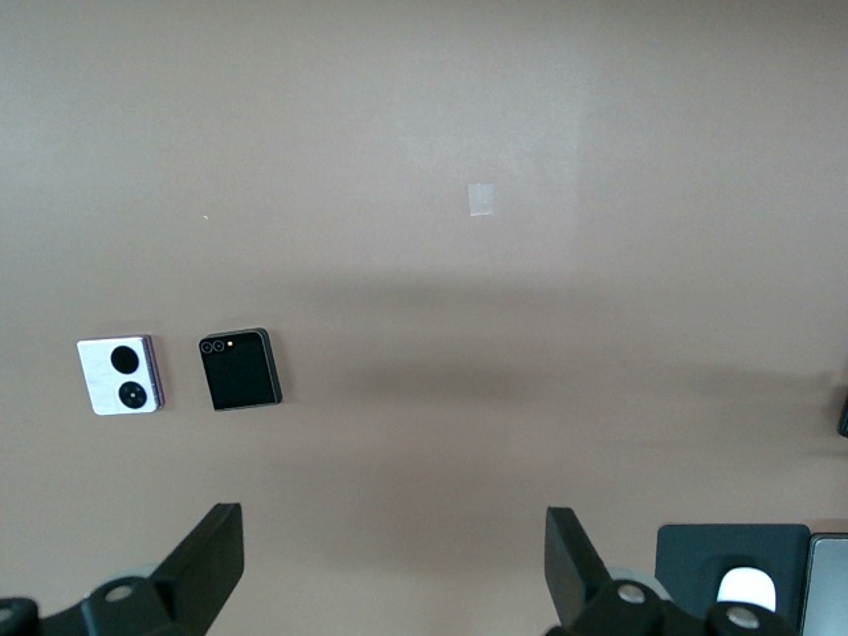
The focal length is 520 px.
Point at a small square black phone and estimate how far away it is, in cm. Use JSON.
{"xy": [236, 358], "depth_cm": 54.0}
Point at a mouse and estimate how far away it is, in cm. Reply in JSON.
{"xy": [743, 583], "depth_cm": 55.6}
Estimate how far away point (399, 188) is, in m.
0.499
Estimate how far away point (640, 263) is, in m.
0.500
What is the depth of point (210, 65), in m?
0.484
